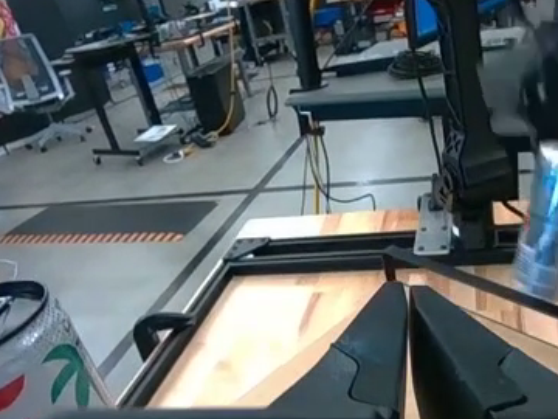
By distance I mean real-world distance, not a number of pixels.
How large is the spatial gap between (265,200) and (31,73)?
3.153 meters

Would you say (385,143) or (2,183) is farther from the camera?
(2,183)

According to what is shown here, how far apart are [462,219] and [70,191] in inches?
153.84

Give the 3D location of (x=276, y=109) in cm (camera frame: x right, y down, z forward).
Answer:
(-0.4, -95.4, 487.7)

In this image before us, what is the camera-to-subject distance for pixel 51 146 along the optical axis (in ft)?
17.869

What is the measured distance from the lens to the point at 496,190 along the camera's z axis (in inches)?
23.94

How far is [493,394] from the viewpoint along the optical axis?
0.057 meters

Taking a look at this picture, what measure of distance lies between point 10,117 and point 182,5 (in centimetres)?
197.4

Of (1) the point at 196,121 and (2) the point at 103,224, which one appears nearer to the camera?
(2) the point at 103,224

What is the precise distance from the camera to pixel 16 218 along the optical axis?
3.844m

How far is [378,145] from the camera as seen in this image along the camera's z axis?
356.2 centimetres

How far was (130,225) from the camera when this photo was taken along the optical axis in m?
3.286

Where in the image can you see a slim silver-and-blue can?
(546, 221)

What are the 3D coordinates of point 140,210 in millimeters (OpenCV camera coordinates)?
(-883, 6, 3456)

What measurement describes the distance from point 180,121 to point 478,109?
4511mm

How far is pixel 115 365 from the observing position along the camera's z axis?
81.67 inches

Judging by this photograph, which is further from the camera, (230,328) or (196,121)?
(196,121)

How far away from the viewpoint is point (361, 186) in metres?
3.021
